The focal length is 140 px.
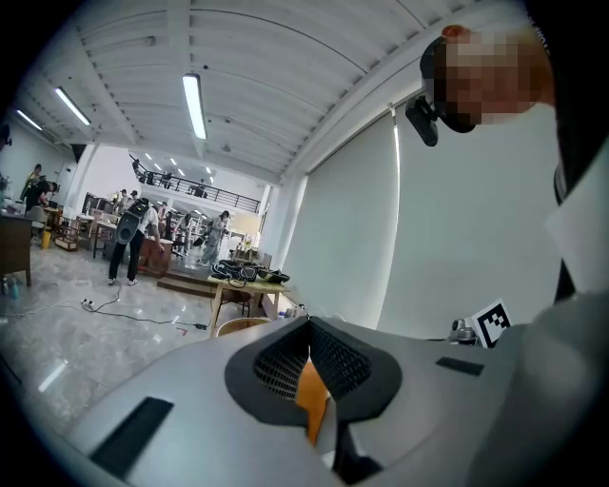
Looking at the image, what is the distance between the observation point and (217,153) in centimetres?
250.1

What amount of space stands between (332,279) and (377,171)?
98.2cm

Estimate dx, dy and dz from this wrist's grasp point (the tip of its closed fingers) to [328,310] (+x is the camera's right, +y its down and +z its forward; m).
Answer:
(0.189, 0.528, 1.074)

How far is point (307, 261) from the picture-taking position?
1682mm

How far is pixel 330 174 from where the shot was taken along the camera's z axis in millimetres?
1663

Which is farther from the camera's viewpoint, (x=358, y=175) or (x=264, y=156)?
(x=264, y=156)

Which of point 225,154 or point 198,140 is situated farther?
point 225,154

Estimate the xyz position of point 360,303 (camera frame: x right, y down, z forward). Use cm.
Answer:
(37.6, 41.8, 92.8)

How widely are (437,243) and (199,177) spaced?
6.300m

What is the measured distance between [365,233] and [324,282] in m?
0.605

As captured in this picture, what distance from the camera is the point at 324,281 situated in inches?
52.74

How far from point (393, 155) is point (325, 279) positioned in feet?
3.901

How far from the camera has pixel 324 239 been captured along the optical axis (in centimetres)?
149.2

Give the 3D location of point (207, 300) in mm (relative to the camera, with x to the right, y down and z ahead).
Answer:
(-1660, 948, 2068)

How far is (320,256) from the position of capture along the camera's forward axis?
4.884 ft

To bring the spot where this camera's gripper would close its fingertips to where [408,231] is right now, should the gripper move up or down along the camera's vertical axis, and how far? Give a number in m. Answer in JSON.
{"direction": "up", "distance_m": 0.127}

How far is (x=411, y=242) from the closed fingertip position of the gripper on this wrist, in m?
0.837

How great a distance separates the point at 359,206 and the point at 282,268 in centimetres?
161.6

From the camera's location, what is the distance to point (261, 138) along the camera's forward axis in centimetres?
201.3

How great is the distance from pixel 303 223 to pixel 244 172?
1.966 meters

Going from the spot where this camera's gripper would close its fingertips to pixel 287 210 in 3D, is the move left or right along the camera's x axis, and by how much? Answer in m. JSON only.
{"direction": "left", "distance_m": 0.301}

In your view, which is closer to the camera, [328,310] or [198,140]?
[328,310]

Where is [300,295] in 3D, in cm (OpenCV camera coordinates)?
(-7.2, 61.2, 165.9)

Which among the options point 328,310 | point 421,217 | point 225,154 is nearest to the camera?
point 421,217

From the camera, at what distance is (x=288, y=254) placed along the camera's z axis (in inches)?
87.54

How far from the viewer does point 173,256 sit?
2.964 m

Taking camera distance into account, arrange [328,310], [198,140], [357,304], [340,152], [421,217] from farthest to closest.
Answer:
[198,140] > [340,152] > [328,310] > [357,304] > [421,217]
